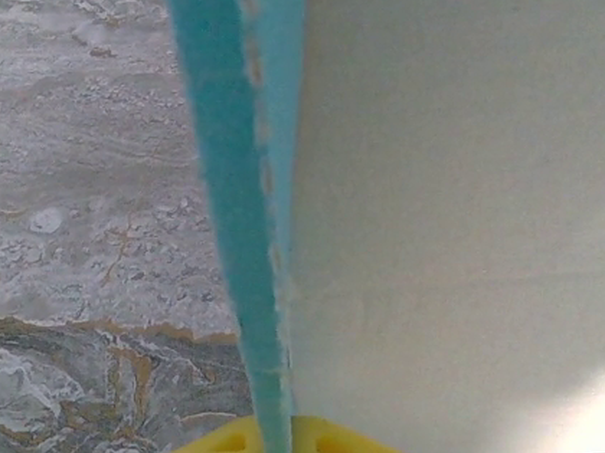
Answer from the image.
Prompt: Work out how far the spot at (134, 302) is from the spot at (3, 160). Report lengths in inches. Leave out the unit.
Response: 3

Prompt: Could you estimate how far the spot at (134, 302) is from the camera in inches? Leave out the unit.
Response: 6

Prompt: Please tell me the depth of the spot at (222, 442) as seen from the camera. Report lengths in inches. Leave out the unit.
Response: 3

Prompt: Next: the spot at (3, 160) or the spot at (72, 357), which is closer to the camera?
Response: spot at (72, 357)

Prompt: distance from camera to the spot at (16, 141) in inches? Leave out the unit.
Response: 8

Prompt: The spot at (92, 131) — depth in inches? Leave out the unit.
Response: 8

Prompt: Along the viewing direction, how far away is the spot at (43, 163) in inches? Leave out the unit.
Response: 8

